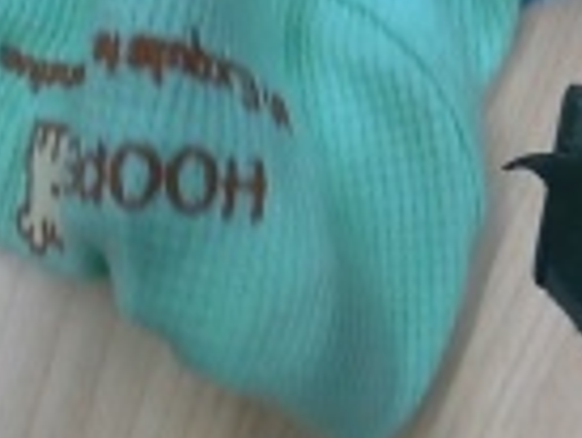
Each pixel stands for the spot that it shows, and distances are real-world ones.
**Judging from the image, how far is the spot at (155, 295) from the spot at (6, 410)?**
5.4 cm.

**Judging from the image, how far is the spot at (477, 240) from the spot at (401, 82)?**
3.2 cm.

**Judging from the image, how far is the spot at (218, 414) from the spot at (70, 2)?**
8.2 cm.

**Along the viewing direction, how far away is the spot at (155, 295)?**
13.8 cm.

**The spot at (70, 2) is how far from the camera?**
17.0 cm.

